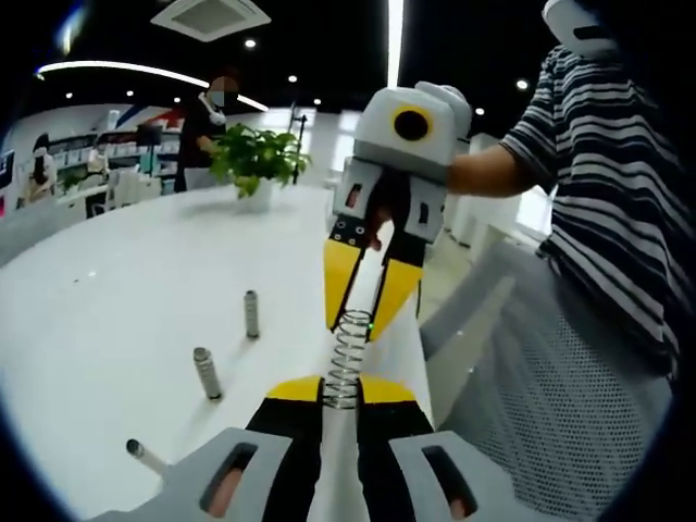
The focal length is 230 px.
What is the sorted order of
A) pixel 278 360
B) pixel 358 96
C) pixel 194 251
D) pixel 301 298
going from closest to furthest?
1. pixel 278 360
2. pixel 301 298
3. pixel 194 251
4. pixel 358 96

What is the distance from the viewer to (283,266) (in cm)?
40.8

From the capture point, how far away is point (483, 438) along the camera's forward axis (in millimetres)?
138

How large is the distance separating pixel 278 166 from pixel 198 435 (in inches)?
31.11

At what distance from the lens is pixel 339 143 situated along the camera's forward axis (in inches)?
167.57

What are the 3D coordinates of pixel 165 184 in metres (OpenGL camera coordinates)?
(-3.587, 1.694, -3.325)

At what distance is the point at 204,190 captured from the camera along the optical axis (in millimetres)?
1128

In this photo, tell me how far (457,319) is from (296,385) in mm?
255

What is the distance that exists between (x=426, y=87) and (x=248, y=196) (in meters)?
0.711

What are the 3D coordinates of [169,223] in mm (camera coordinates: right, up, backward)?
(-533, 138, -537)

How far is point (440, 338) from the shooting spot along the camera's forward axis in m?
0.294

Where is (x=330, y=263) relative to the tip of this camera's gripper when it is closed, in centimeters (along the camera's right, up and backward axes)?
(-1.2, 6.2, -1.0)

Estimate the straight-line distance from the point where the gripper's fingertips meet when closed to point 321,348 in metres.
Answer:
0.133

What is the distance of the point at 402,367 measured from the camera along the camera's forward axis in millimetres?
233

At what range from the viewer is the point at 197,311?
0.812 ft

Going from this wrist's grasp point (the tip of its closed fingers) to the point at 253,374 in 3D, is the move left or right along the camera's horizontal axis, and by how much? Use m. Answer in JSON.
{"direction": "left", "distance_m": 0.090}

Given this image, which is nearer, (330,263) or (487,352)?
(330,263)

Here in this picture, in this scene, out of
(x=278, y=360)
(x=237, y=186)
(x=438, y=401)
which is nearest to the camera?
(x=278, y=360)

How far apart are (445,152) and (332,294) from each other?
12.5 cm

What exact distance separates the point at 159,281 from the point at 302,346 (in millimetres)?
264

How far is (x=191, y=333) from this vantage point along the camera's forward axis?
0.213 m

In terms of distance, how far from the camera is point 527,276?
0.683ft

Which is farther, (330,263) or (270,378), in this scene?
(270,378)

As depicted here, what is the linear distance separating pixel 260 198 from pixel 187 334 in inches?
25.18

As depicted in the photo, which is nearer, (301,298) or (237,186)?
(301,298)

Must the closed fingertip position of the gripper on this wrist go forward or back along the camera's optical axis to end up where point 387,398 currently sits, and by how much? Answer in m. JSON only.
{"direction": "back", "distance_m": 0.033}

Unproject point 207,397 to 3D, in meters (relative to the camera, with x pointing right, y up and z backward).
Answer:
(-0.120, -0.111, -0.150)
